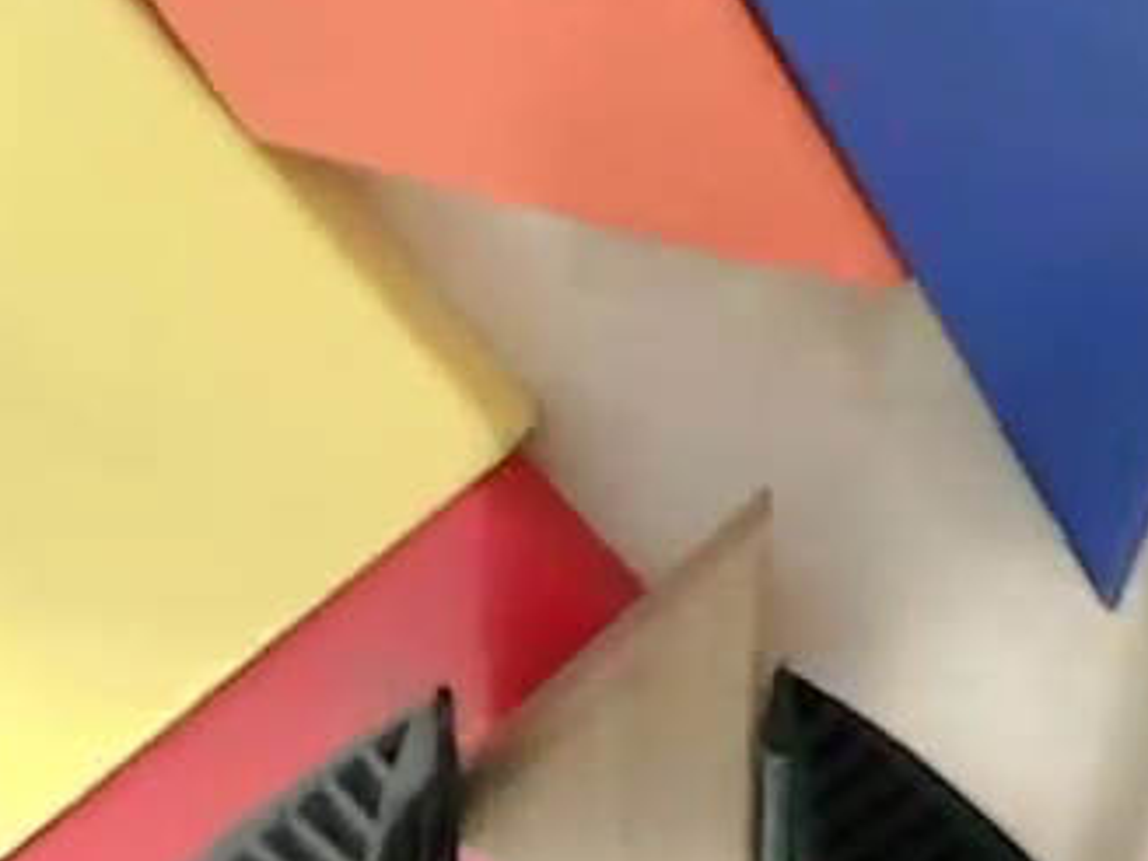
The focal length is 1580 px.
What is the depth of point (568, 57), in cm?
11.5
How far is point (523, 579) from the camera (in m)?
0.138
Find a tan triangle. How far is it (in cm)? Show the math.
Pixel: (642, 799)
Endpoints: (470, 773), (753, 783)
Size in pixels = √((753 - 470)² + (783 - 773)²) = 283 px
Actual size ≈ 2.3 cm
Distance = focal length × actual size / size in pixels = 1580 × 2.3 / 283 = 12.8 cm
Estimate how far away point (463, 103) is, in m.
0.118
